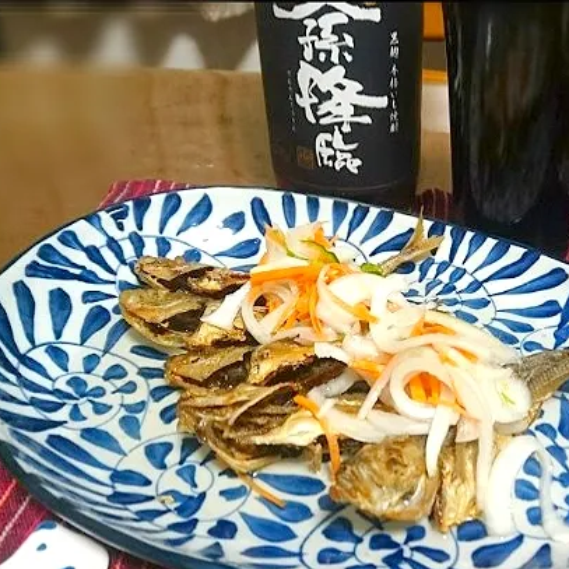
camera depth of the fish tail at pixel (413, 249)	551 mm
depth of the sliced onion at pixel (506, 490)	455 mm
distance camera to the shredded carrot at pixel (326, 431)	458 mm
